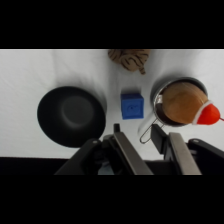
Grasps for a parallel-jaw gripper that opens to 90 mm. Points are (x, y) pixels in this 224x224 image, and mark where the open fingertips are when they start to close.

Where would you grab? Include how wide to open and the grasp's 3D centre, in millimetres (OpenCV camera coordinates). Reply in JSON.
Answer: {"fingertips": [[117, 106], [145, 104]], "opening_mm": 78, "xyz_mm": [54, -23, 342]}

